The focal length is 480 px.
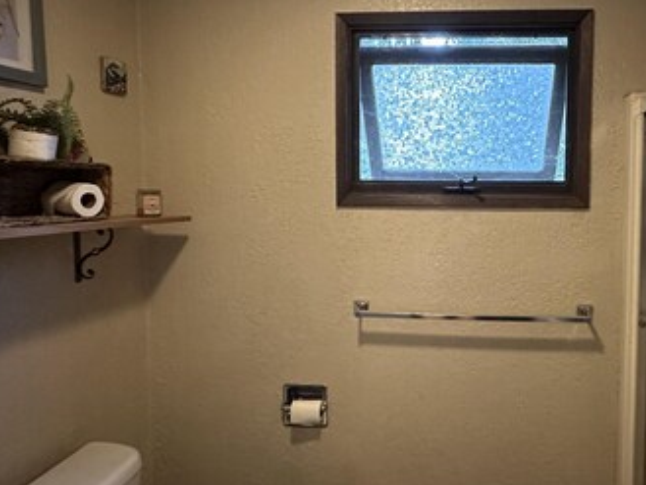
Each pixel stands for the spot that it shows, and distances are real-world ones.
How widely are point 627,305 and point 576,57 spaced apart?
2.58ft

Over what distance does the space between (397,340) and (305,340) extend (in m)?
0.31

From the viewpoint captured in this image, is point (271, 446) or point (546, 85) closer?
point (546, 85)

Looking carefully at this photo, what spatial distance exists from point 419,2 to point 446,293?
92cm

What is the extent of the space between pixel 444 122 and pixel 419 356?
77 cm

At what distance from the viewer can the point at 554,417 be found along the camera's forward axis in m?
1.45

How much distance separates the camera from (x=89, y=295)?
1.60m

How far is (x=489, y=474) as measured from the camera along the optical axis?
1526 mm

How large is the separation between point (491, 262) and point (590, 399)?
54 cm

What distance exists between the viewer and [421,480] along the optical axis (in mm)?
1594

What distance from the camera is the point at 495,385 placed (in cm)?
149

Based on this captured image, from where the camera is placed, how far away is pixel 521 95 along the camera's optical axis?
144 centimetres

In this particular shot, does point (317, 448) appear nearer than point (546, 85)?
No

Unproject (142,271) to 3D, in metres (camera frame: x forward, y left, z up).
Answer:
(1.79, 0.55, -0.09)

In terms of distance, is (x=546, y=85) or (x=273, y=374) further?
(x=273, y=374)

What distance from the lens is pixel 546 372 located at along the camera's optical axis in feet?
4.73

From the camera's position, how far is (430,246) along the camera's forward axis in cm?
152

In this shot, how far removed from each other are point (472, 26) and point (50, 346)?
1492 mm

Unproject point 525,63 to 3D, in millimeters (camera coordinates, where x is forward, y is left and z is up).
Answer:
(1423, -658, 578)

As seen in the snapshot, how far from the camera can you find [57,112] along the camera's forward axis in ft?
4.23

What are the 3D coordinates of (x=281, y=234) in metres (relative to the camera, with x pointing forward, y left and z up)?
(1.65, 0.11, 0.03)
